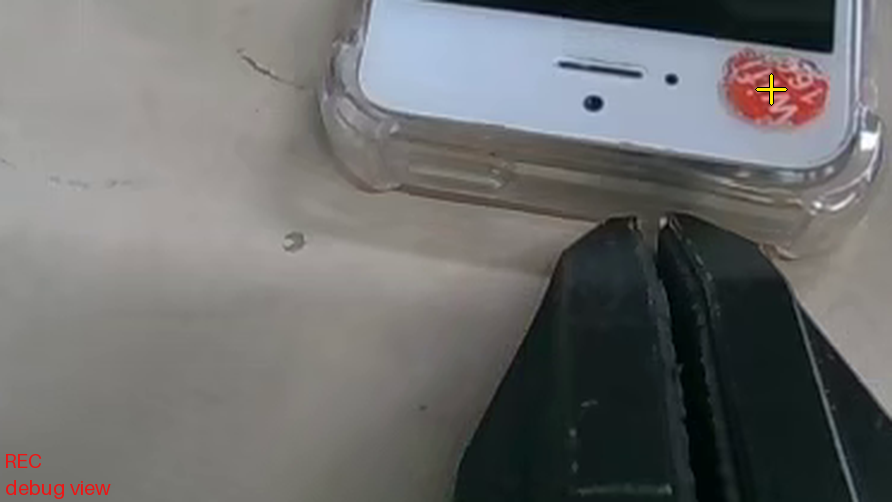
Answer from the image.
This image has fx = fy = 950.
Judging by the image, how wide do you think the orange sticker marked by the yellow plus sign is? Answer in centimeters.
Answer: 1.1
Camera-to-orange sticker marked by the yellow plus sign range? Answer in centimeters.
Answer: 10.0
